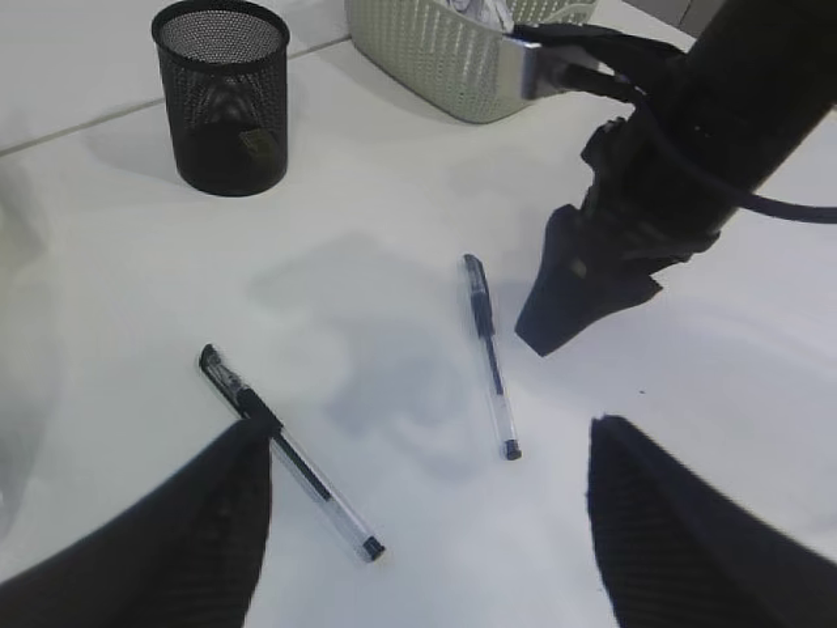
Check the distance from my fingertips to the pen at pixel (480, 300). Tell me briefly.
30.6 cm from the fingertips.
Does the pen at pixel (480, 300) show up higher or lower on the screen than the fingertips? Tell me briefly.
In the photo, the pen at pixel (480, 300) appears higher than the fingertips.
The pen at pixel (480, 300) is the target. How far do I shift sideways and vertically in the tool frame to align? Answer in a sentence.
Move the gripper 3.6 cm to the right and 8.4 cm down.
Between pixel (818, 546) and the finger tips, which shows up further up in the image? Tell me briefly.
The finger tips are further up in the image.
